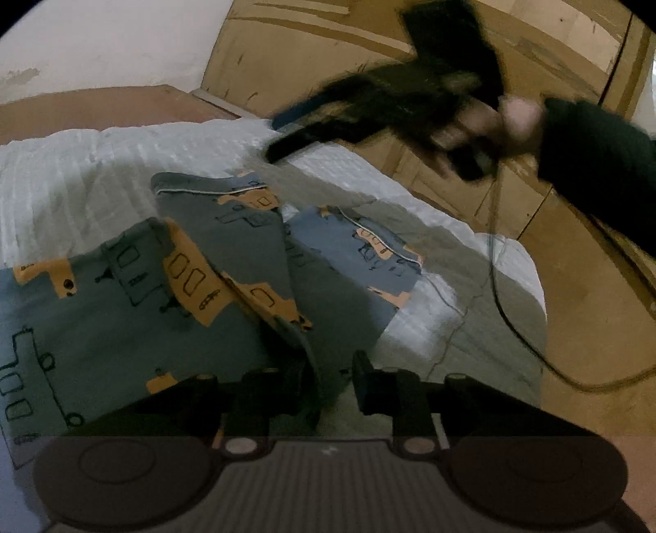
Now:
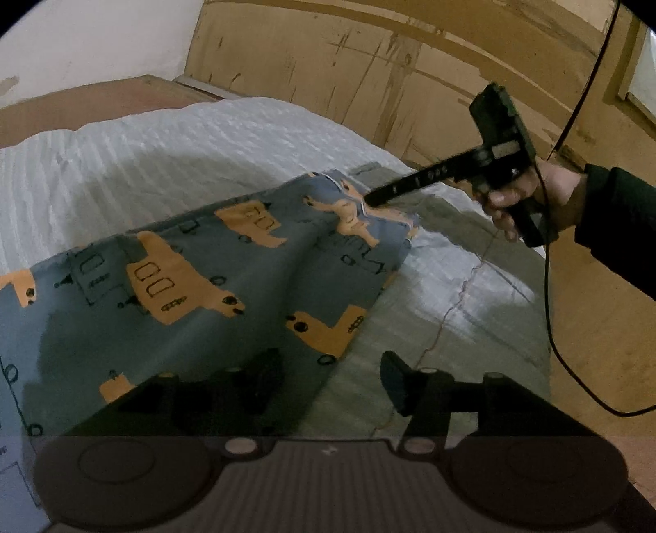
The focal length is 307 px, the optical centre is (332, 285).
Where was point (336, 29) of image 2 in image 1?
[355, 58]
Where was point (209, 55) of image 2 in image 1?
[228, 72]
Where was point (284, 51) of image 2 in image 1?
[302, 75]
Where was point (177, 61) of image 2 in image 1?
[195, 73]
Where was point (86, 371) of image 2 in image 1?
[130, 363]
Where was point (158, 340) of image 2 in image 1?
[202, 340]
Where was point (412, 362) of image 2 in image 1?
[423, 373]
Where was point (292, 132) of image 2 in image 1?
[311, 157]
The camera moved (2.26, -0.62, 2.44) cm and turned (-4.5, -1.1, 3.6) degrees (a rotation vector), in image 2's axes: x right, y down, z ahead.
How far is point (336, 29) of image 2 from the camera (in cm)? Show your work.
Match in image 1: (355, 58)
Lens distortion: too large to triangulate
Estimated depth ~ 61.0 cm
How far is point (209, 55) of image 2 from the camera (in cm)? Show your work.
Match in image 1: (228, 72)
Lens distortion: too large to triangulate
Estimated depth ~ 84.9 cm
